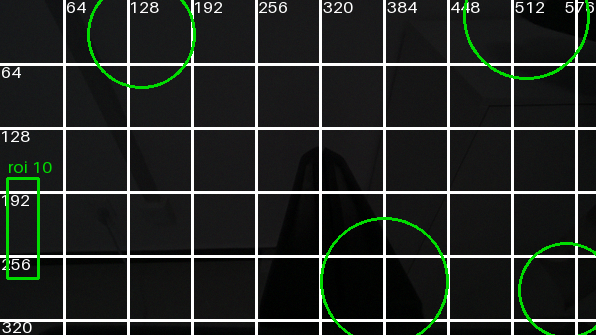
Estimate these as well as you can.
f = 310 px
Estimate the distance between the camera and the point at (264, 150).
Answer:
approx. 58.7cm
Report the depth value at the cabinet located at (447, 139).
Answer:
approx. 33.5cm
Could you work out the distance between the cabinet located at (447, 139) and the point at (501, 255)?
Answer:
approx. 25.3cm
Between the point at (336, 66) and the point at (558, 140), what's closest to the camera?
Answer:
the point at (558, 140)
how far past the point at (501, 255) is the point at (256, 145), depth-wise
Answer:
approx. 12.1cm
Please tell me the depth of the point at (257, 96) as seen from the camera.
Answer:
approx. 51.4cm
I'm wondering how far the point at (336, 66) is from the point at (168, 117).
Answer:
approx. 30.2cm
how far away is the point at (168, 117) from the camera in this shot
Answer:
approx. 53.3cm
